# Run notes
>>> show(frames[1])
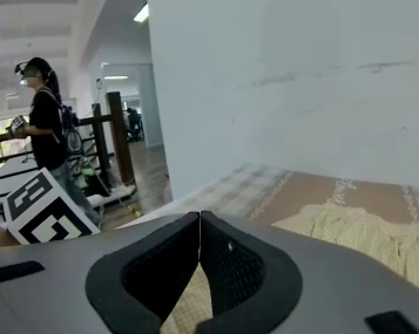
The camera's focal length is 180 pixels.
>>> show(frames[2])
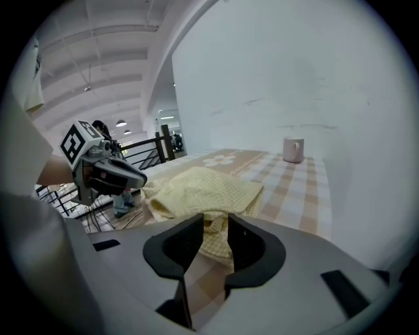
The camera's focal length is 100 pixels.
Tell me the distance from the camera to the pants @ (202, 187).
19.8cm

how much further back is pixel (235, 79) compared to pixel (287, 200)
31.2cm

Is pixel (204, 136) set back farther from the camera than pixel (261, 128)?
yes

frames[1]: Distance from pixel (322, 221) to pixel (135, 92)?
499.0cm

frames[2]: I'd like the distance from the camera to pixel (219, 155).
58.0cm

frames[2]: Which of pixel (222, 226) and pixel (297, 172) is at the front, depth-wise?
pixel (222, 226)

